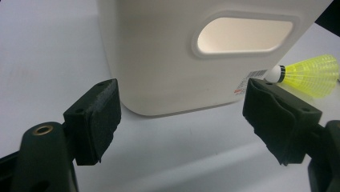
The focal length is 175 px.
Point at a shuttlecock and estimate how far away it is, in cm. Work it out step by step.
Position in the image: (309, 74)
Endpoints: (299, 62), (307, 94)
Size in pixels = sqrt((307 - 299)^2 + (94 - 62)^2) = 33 px
Real size ≈ 5.0 cm
Distance from the camera = focal length * real size / size in pixels = 175 * 5.0 / 33 = 26.5 cm
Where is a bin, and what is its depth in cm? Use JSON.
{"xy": [180, 51], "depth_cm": 11.2}
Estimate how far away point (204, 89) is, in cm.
15.9
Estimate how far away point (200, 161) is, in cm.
15.9
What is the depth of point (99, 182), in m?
0.129
